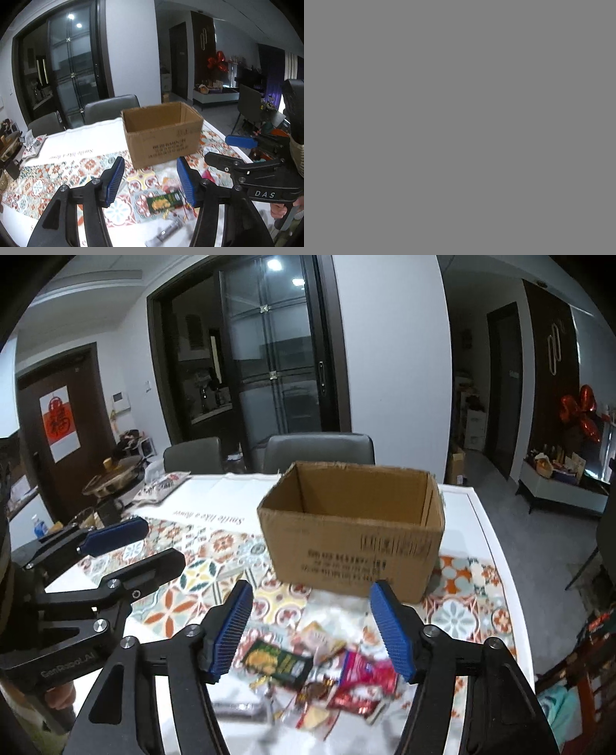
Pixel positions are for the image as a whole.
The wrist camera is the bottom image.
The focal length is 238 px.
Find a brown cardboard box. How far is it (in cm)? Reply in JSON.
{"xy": [352, 530], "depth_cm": 26.4}
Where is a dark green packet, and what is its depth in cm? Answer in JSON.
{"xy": [277, 664], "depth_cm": 25.1}
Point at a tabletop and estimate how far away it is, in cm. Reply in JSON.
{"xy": [478, 532], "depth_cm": 42.2}
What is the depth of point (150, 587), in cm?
10.1
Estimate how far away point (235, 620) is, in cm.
9.1
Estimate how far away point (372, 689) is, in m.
0.226
